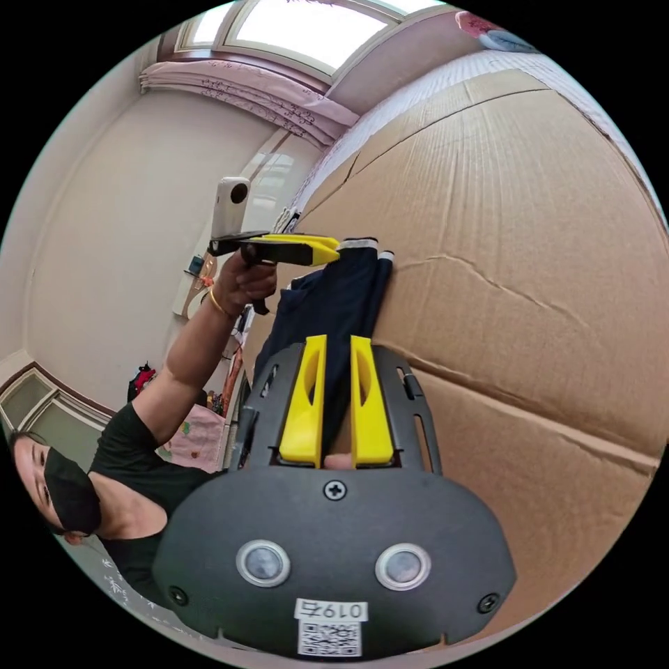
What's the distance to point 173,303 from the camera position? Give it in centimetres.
166.8 centimetres
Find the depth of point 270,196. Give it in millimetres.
1792 millimetres
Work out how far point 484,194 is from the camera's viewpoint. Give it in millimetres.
162 millimetres
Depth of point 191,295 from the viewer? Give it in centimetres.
168.8 centimetres
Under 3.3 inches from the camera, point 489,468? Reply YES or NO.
NO
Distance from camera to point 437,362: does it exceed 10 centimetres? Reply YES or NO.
YES
